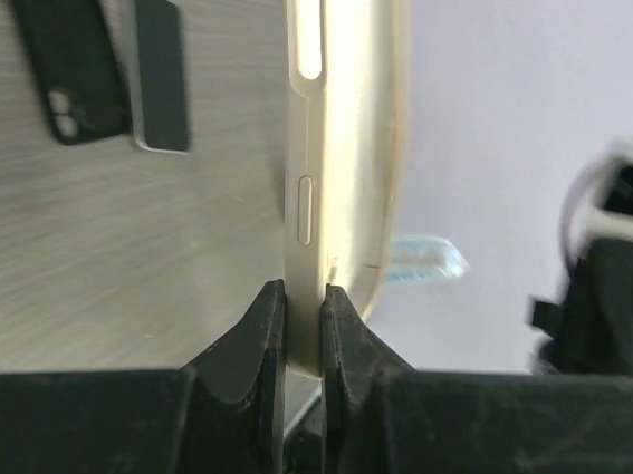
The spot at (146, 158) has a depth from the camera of 17.3 in.
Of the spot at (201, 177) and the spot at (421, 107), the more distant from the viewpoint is the spot at (421, 107).
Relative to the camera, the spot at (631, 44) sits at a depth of 24.7 in.
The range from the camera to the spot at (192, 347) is 19.4 in.
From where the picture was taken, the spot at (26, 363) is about 13.3 in away.
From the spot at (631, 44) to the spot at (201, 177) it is 22.7 in.
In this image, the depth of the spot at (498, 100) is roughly 28.1 in.
